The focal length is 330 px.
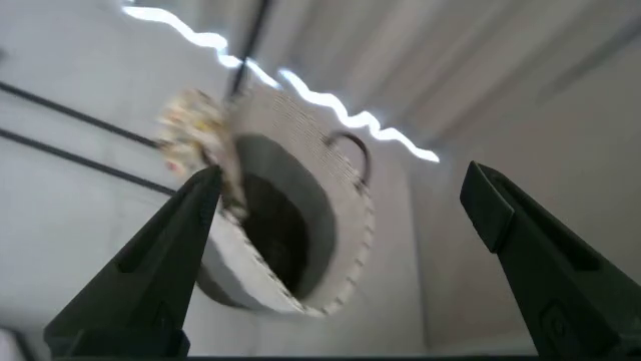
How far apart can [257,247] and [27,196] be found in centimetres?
62.6

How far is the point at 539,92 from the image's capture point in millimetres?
1159

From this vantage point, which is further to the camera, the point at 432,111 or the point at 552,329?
the point at 432,111

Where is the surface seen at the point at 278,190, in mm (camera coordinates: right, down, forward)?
(-123, 33, 1009)

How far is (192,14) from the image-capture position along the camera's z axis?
1.160 meters

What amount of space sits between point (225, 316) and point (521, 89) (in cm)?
126.0

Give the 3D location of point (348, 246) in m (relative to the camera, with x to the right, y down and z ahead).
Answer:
(0.067, 0.151, 0.732)

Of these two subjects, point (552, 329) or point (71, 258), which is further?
point (71, 258)

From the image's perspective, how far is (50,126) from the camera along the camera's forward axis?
3.041 feet

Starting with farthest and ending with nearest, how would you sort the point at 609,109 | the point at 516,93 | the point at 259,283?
the point at 516,93, the point at 609,109, the point at 259,283

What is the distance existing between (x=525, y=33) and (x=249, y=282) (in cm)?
109.5

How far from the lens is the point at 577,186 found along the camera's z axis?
0.955 metres

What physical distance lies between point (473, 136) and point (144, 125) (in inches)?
50.11

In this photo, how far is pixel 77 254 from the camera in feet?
2.651

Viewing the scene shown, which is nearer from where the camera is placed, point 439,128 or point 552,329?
point 552,329

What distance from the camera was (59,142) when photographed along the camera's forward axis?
917 mm

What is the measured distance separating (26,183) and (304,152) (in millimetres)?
734

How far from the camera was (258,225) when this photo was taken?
41.57 inches

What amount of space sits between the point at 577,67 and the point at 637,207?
513mm

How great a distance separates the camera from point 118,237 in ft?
2.856

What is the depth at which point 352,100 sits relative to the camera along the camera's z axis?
133.7cm

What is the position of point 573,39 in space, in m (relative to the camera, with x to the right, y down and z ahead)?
(0.805, -0.440, 1.004)

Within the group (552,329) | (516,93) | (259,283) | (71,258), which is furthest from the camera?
(516,93)
